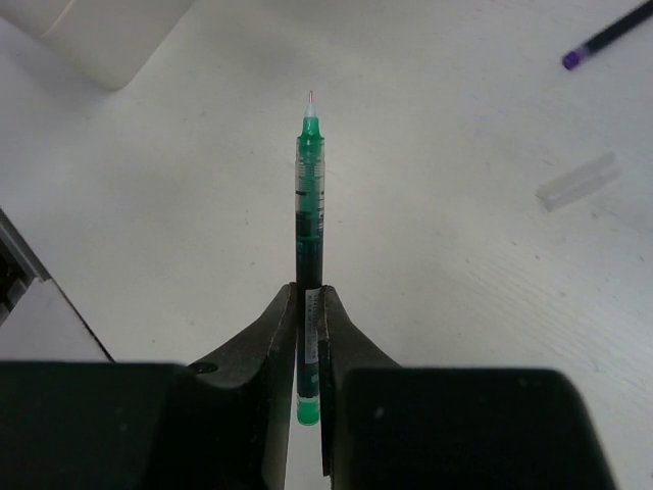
Tell me which of the spot at x=97, y=210 and the spot at x=550, y=17 is more distant from the lens. Answer in JSON. -> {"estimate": "spot at x=97, y=210"}
Quick one: depth of the spot at x=612, y=345, in mm? Answer in JSON. -> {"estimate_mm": 206}
Compare the depth of the spot at x=391, y=331 and the spot at x=206, y=278; which is closer to the camera? Answer in JSON. -> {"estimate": "spot at x=391, y=331"}
How far back from the lens is the spot at x=248, y=336, in mm? Answer in JSON. -> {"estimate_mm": 95}
What depth does the camera see the spot at x=187, y=206 at, in mm? Answer in JSON. -> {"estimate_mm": 326}
So how far is the spot at x=187, y=206 from the spot at x=248, y=336, in mm? Answer in JSON. -> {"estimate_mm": 257}
